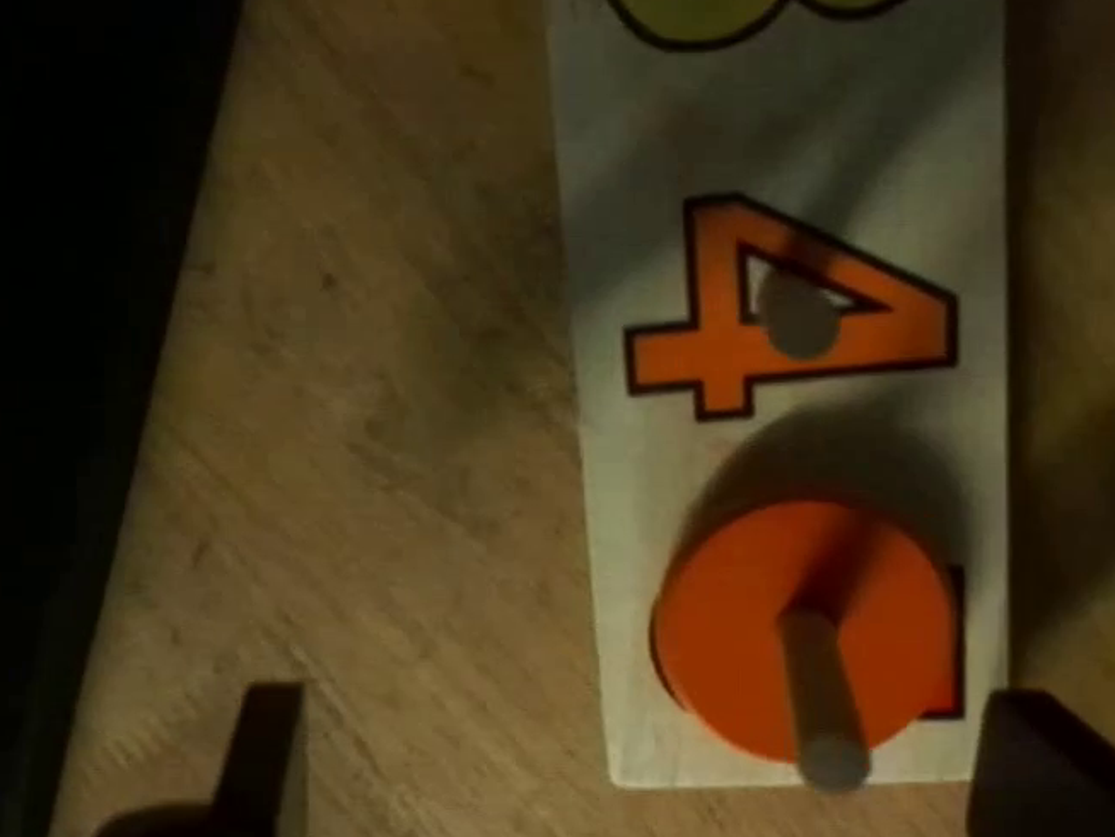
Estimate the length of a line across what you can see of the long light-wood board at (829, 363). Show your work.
Real size ≈ 5.5 cm
Endpoints: (576, 366), (1006, 361)
Apparent size = sqrt((1006 - 576)^2 + (366 - 361)^2) = 430 px
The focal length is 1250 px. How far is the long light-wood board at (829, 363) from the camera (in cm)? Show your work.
Distance from the camera = focal length * real size / apparent size = 1250 * 5.5 / 430 = 16.0 cm
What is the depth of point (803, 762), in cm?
13.8
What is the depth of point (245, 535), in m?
0.196
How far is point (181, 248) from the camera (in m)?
0.185
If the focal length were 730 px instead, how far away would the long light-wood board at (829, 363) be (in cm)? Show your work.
Distance from the camera = focal length * real size / apparent size = 730 * 5.5 / 430 = 9.3 cm
